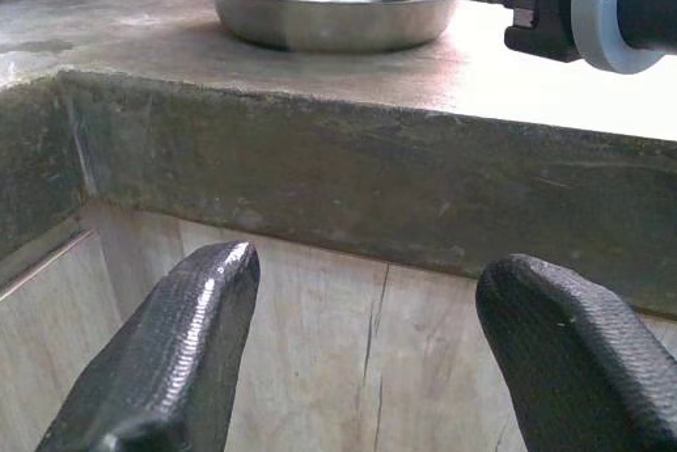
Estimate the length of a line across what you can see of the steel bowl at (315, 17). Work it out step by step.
True size ≈ 13.2 cm
Edges: (216, 6), (441, 32)
Size in pixels = √((441 - 216)² + (32 - 6)²) = 226 px
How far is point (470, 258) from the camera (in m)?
0.242
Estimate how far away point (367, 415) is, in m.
0.362
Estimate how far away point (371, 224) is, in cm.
25.1
